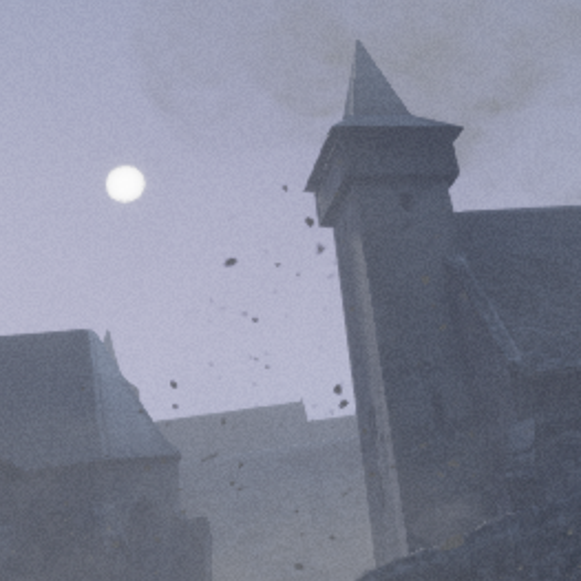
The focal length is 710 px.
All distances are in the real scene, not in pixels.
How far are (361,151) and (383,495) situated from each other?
9607mm

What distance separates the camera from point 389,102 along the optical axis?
76.7 ft

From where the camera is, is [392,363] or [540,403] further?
[392,363]

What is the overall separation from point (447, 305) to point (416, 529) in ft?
18.7

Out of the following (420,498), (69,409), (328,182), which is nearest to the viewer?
(420,498)

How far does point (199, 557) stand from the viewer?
80.3 feet

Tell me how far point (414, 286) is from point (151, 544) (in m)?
11.5

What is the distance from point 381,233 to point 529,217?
6.01 metres

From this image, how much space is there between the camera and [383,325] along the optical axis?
19.9m

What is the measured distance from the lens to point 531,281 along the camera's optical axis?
2023 cm

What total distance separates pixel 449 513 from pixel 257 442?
125 feet

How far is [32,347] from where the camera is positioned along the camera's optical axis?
2702 centimetres

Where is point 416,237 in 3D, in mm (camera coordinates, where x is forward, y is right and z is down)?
(20903, 3849, -1600)

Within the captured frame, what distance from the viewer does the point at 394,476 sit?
19021 millimetres

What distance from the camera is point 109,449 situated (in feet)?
78.8

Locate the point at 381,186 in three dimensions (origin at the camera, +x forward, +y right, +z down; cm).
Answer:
(2129, 285, -318)

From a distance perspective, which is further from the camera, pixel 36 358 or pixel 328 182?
pixel 36 358

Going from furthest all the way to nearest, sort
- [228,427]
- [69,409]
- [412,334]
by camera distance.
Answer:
1. [228,427]
2. [69,409]
3. [412,334]

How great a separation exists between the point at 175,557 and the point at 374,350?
31.5ft

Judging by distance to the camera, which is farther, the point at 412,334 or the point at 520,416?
the point at 412,334

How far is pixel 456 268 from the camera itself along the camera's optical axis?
20314 mm

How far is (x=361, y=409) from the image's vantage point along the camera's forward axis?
2189cm

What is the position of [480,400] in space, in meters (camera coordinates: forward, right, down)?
(19.17, 5.16, 2.84)
